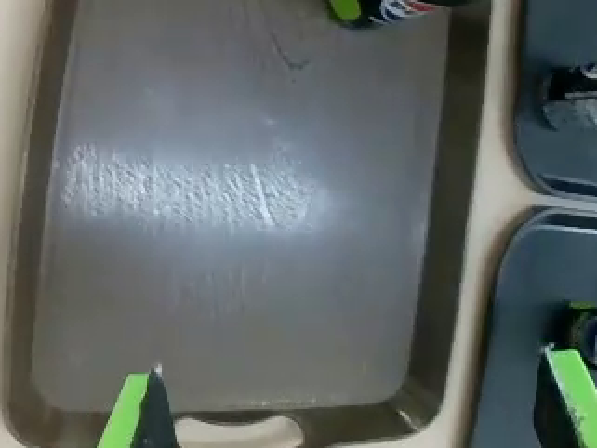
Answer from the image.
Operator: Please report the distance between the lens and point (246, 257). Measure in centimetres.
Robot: 40.1
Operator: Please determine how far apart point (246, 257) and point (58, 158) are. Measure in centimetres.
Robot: 12.4
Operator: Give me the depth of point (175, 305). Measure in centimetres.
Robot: 38.5
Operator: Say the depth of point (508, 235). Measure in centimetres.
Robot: 49.5
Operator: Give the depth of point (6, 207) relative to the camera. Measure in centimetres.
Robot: 33.8
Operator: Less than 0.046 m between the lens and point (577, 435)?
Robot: nope
